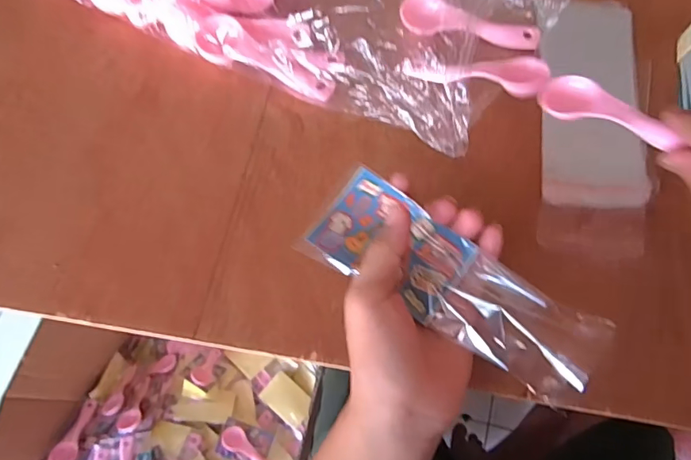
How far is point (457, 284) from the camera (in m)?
0.282
